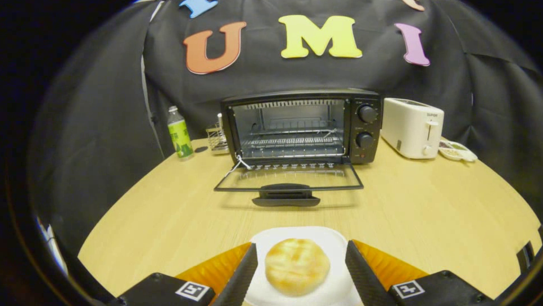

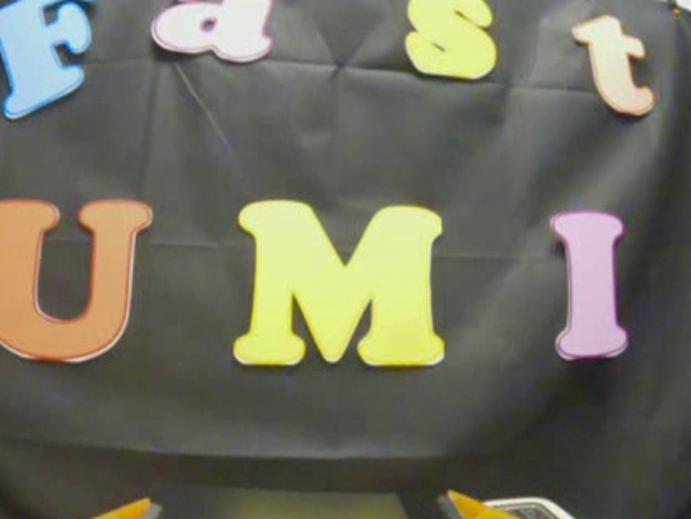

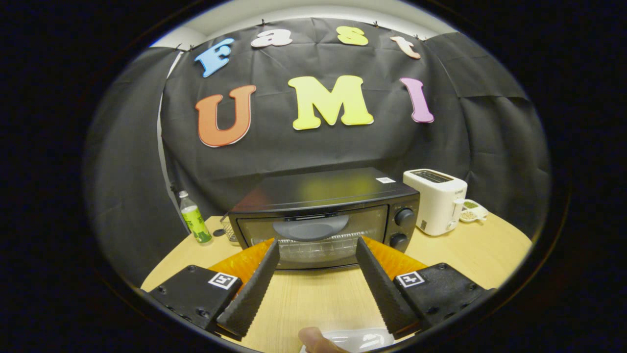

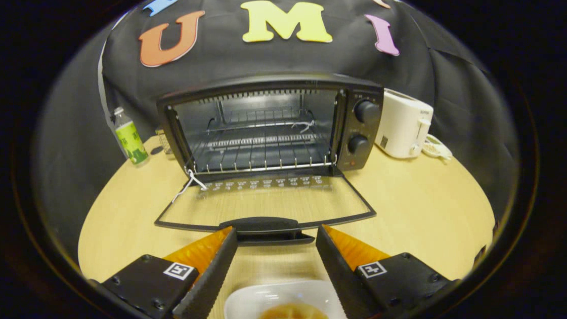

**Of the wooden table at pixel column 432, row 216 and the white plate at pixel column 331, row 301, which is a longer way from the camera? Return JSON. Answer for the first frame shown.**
{"answer": "wooden table"}

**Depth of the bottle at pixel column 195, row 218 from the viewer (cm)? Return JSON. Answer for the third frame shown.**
{"answer_cm": 36.0}

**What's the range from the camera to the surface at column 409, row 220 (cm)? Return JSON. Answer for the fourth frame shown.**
{"answer_cm": 19.9}

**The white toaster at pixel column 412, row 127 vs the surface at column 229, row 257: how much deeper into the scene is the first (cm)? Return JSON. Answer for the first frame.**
{"answer_cm": 24.9}

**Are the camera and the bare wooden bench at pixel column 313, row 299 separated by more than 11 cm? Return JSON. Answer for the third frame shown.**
{"answer": true}

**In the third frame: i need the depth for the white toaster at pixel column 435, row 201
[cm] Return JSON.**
{"answer_cm": 30.6}

